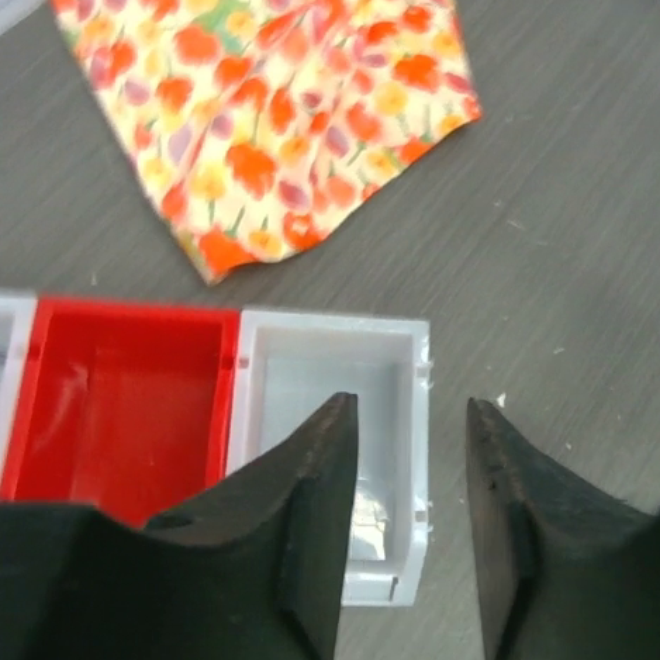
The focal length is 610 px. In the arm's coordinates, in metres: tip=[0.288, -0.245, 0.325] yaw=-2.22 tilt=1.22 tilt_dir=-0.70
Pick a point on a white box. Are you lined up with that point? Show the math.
White box: at (308, 355)
Spot straight below the gripper: (356, 503)
Error right in the image: about -0.038 m
Error up in the image: about 0.102 m
Image right, in the arm's axes = (cos(yaw), sin(yaw)) = (cos(-2.22), sin(-2.22)) = (-0.605, -0.797)
Image up, in the arm's axes = (-sin(yaw), cos(yaw)) = (0.797, -0.605)
Move = error right * image right + error up * image up = -0.038 * (-0.605, -0.797) + 0.102 * (0.797, -0.605) = (0.104, -0.031) m
New position = tip + move = (0.288, -0.245) + (0.104, -0.031) = (0.392, -0.276) m
Distance to move = sqrt(0.104^2 + (-0.031)^2) = 0.109 m
Lined up (within 0.02 m)? 0.109 >= 0.02, so no
